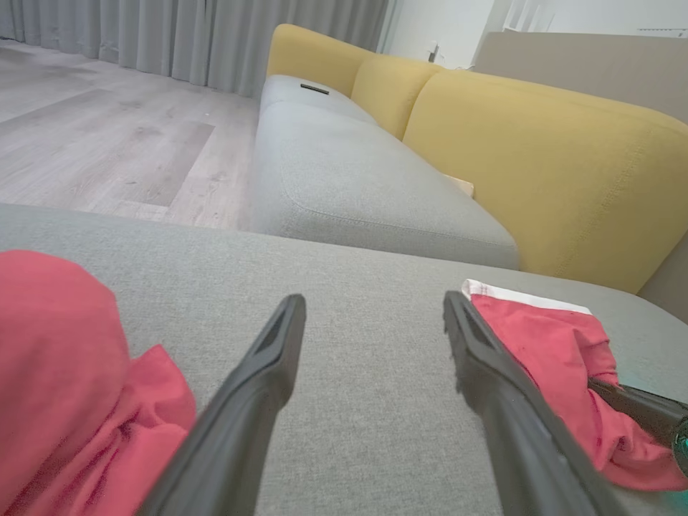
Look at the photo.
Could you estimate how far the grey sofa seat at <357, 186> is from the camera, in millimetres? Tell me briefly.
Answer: The camera sees the grey sofa seat at <357, 186> at a depth of 701 mm.
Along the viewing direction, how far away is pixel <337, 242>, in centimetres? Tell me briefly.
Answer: From where the picture was taken, pixel <337, 242> is about 62.6 cm away.
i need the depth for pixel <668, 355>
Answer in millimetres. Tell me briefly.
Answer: From the lens, pixel <668, 355> is about 387 mm away.
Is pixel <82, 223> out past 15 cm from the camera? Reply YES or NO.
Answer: YES
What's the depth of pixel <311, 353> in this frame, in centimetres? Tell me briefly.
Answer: In this image, the depth of pixel <311, 353> is roughly 24.9 cm.
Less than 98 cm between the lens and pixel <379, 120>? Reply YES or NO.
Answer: NO
